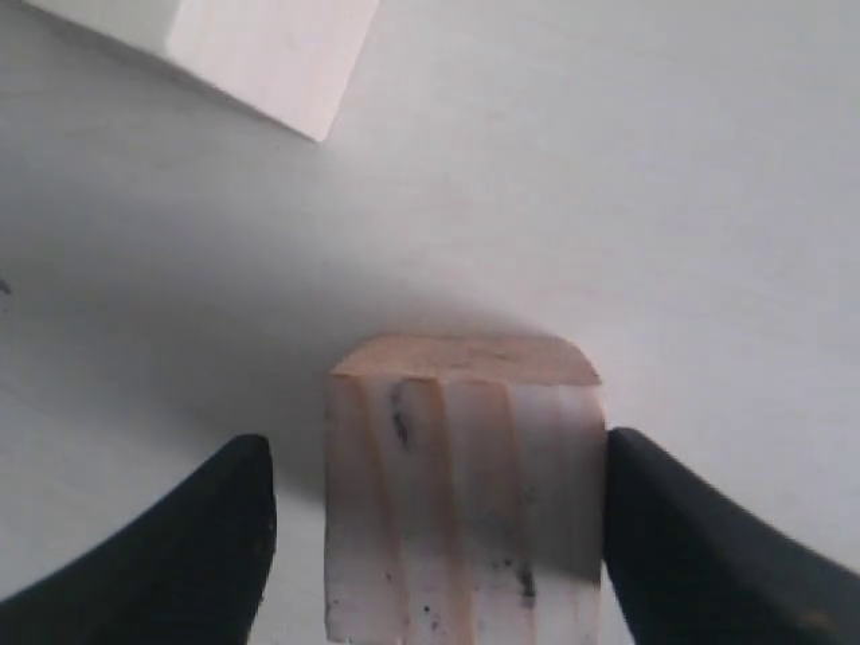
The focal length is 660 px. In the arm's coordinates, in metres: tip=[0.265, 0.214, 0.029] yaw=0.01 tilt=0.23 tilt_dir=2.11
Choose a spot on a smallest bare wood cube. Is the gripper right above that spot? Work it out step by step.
Smallest bare wood cube: at (466, 442)
Going straight down, the gripper lands at: (436, 482)
Gap right in the image ≈ 0.005 m
Gap up in the image ≈ 0.009 m
Image right, in the arm's axes = (cos(yaw), sin(yaw)) = (cos(0.01), sin(0.01)) = (1.000, 0.010)
Image up, in the arm's axes = (-sin(yaw), cos(yaw)) = (-0.010, 1.000)
Move = gap right · image right + gap up · image up = 0.005 · (1.000, 0.010) + 0.009 · (-0.010, 1.000) = (0.005, 0.009) m
Target = tip + move = (0.265, 0.214) + (0.005, 0.009) = (0.270, 0.223) m
Length of the move = √(0.005² + 0.009²) = 0.010 m
Lined up (within 0.02 m)? 0.010 < 0.02, so yes
